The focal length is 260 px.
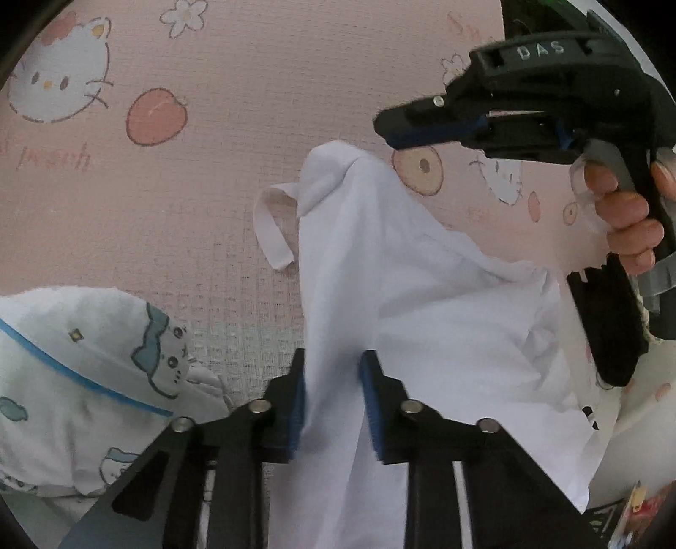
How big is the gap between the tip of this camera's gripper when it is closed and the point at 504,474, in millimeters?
99

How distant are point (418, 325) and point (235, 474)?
16.4cm

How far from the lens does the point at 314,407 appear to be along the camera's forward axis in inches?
4.16

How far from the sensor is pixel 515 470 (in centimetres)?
4.4

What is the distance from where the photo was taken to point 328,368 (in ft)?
0.366

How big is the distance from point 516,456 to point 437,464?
24 mm

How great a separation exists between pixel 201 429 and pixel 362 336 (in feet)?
0.279

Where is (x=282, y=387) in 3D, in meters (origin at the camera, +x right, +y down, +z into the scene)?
(-0.020, 0.039, 0.093)

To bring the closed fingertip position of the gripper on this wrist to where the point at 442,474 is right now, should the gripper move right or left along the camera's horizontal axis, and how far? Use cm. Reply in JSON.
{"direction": "right", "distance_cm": 2.7}

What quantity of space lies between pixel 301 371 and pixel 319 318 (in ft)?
0.081

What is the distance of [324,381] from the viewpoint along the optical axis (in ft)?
0.360

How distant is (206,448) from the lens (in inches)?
2.43

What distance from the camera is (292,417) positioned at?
76 millimetres

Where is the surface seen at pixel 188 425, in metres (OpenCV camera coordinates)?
(-0.048, 0.045, 0.065)

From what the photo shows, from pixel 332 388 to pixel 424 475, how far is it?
0.223 ft

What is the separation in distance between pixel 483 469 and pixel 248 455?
0.066m

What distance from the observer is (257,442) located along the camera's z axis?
6.4 centimetres

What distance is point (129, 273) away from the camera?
0.448ft

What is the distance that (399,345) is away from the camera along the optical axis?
0.183m

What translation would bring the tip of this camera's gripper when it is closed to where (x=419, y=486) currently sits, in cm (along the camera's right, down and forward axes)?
(2.0, 1.3, -8.5)

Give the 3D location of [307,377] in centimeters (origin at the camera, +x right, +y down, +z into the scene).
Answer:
(-1.2, 3.9, 10.5)
